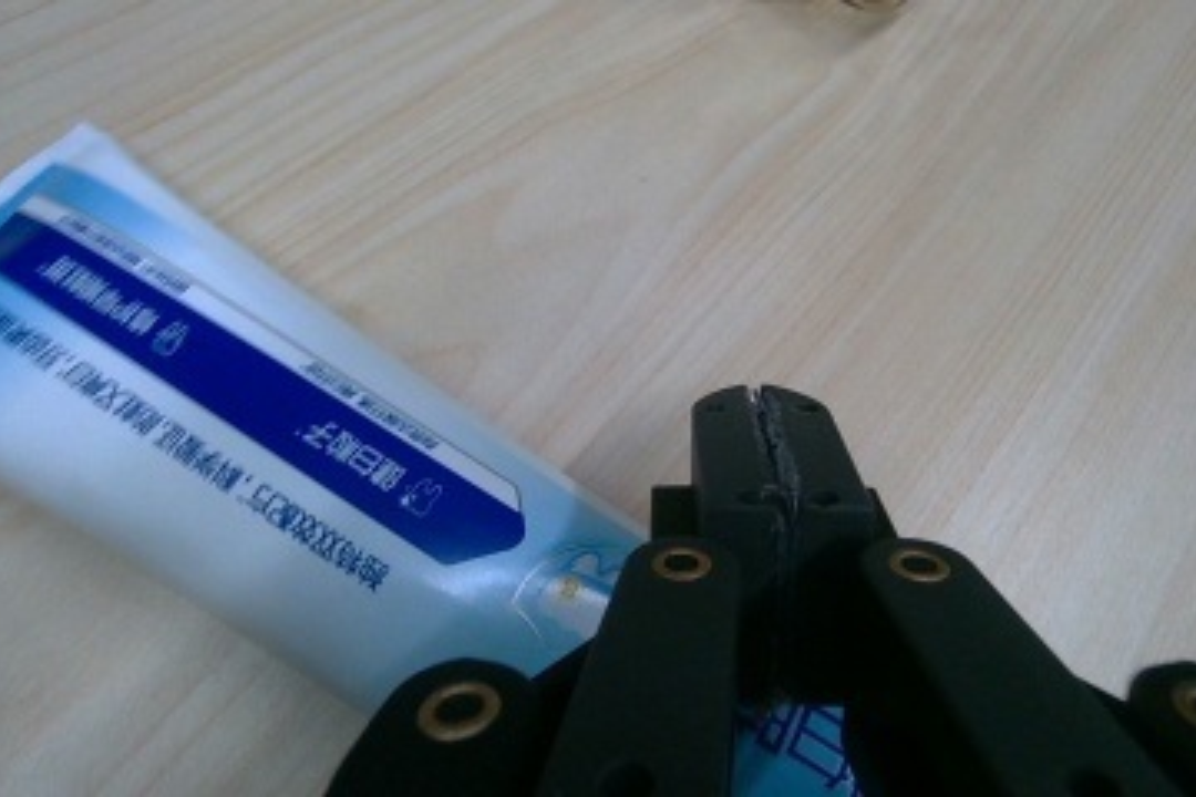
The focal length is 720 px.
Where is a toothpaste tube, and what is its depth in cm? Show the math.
Position in the image: (207, 423)
Opposite edges: (168, 580), (351, 331)
Size in pixels = sqrt((351 - 168)^2 + (580 - 331)^2) = 309 px
True size: about 4.8 cm
Distance from the camera = focal length * true size / size in pixels = 720 * 4.8 / 309 = 11.2 cm
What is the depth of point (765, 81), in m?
0.175
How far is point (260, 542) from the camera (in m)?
0.108
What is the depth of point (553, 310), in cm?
14.1
